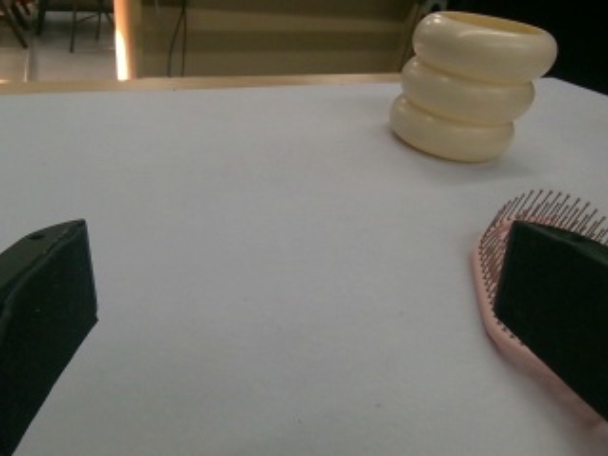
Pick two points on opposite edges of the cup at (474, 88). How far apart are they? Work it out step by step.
Real size ≈ 9.8 cm
Edges: (405, 67), (529, 105)
Apparent size = √((529 - 405)² + (105 - 67)²) = 130 px
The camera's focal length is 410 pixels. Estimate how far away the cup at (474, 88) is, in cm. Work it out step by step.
Distance from the camera = focal length · real size / apparent size = 410 · 9.8 / 130 = 30.9 cm
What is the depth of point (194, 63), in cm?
152.2
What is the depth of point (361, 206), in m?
0.269
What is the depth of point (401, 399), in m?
0.158
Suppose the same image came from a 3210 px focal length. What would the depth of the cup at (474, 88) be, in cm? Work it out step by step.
Distance from the camera = focal length · real size / apparent size = 3210 · 9.8 / 130 = 242.0 cm
